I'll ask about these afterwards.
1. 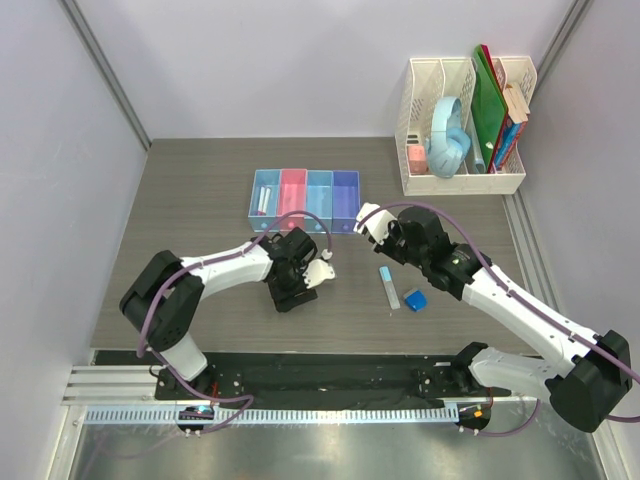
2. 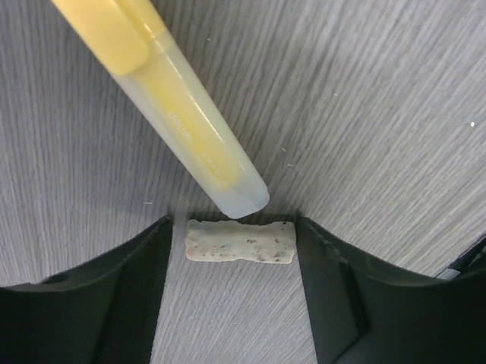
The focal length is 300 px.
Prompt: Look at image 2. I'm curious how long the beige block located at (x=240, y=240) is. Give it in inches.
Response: 2.1 inches

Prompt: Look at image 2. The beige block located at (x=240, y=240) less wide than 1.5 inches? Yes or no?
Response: Yes

